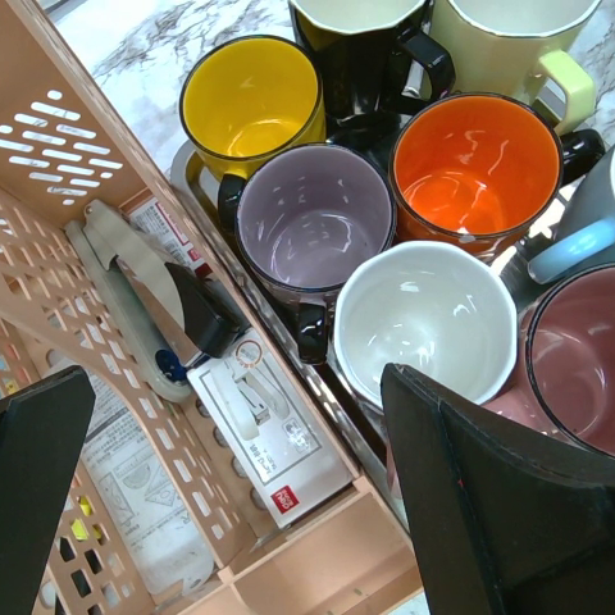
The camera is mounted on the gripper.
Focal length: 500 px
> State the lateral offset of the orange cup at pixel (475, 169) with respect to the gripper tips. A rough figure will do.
Right by 15 cm
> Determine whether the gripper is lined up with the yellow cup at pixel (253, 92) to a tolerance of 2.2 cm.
Nope
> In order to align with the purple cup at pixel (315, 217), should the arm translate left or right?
Right
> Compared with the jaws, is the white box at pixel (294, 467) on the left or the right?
Right
